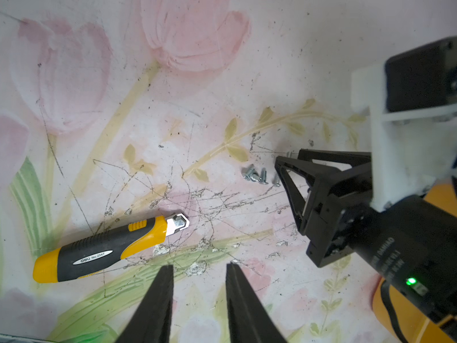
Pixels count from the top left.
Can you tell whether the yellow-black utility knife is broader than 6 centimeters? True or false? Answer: False
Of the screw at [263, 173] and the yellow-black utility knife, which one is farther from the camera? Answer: screw
